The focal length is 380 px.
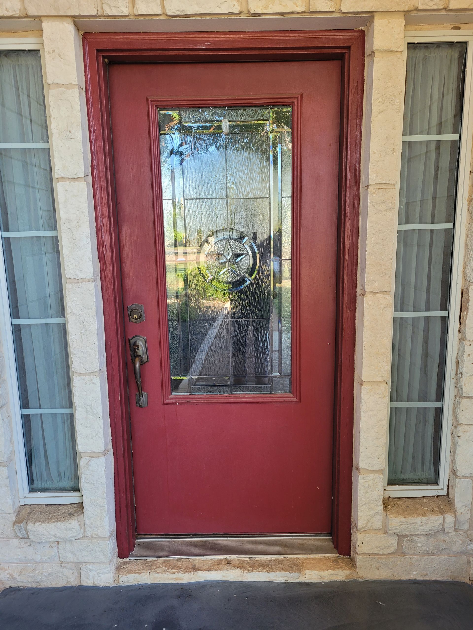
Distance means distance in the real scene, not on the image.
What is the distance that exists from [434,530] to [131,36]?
97.8 inches

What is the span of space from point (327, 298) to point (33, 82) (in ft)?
5.11

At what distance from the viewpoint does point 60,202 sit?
1.55 metres

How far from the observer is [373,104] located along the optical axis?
149cm

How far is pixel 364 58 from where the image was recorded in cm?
154

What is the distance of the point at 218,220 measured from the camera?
5.74ft

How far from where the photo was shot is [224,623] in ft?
5.26

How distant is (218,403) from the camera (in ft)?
6.13

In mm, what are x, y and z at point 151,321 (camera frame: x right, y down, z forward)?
(-404, 29, 1814)

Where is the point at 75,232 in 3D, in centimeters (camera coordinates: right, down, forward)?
(-66, -34, 157)

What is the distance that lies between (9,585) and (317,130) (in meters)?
2.52

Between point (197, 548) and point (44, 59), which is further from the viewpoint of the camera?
point (197, 548)

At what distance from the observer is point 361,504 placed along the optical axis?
1735mm

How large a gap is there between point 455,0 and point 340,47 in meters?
0.42

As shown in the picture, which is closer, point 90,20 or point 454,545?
point 90,20

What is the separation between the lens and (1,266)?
5.50ft

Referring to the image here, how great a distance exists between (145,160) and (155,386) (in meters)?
1.05

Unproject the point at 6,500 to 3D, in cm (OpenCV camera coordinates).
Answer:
(-104, 84, 173)

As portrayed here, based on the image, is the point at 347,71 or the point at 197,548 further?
the point at 197,548

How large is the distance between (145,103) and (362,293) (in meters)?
1.25

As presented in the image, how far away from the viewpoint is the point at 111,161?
1668 mm
